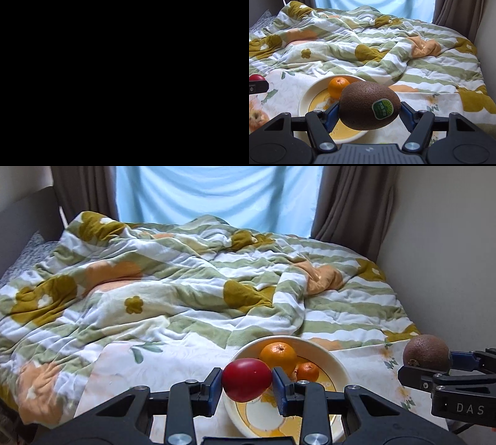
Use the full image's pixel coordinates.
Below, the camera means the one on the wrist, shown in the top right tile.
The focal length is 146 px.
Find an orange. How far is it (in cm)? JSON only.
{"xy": [336, 86], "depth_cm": 34.4}
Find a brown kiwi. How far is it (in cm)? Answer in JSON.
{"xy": [365, 105], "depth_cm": 11.3}
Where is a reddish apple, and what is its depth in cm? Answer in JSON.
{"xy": [256, 119], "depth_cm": 25.4}
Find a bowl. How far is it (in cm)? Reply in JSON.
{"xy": [304, 100], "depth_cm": 33.7}
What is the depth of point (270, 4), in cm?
119.4
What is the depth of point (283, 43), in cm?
90.5
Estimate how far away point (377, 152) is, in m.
0.053
